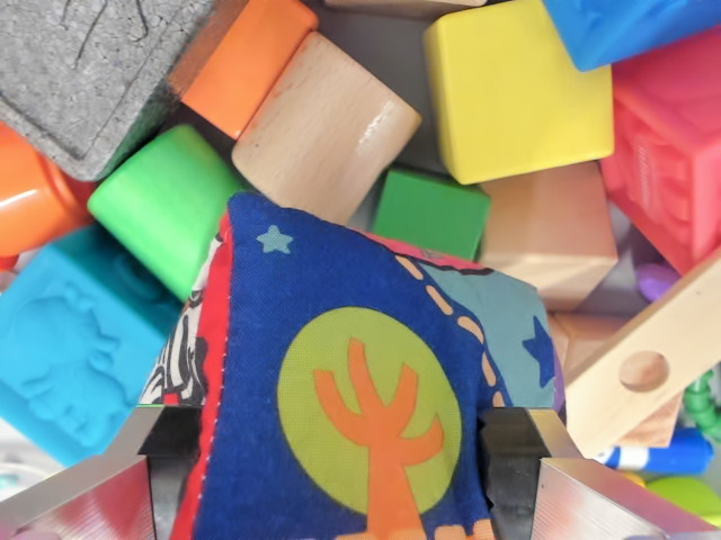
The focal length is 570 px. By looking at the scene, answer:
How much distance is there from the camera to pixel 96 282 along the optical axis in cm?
15.8

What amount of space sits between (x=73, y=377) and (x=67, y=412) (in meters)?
0.012

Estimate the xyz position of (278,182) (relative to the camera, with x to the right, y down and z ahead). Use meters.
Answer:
(-0.028, -0.024, 0.169)

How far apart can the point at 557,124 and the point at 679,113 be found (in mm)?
30

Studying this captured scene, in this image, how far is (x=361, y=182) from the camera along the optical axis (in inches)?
6.90

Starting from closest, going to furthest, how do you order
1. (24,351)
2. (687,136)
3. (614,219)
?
(687,136)
(24,351)
(614,219)

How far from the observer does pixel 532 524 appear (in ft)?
0.326

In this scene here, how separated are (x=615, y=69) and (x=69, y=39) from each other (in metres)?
0.144

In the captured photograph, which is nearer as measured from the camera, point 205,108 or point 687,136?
point 687,136

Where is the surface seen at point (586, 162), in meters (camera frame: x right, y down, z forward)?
(0.072, -0.034, 0.197)

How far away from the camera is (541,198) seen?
191 millimetres

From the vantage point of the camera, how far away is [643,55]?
160 mm

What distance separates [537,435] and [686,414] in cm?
15.7

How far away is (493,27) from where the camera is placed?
0.152 metres

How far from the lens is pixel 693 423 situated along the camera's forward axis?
8.98 inches

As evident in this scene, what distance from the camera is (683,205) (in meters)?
0.153

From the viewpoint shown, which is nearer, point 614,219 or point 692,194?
point 692,194

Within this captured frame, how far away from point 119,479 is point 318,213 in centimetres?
10.2

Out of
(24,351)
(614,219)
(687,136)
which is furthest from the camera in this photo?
(614,219)

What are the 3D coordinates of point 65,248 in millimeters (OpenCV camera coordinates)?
(-85, -4, 158)

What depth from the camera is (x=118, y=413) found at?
0.558ft

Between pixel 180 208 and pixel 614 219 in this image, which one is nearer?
pixel 180 208

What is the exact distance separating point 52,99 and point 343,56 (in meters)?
0.077
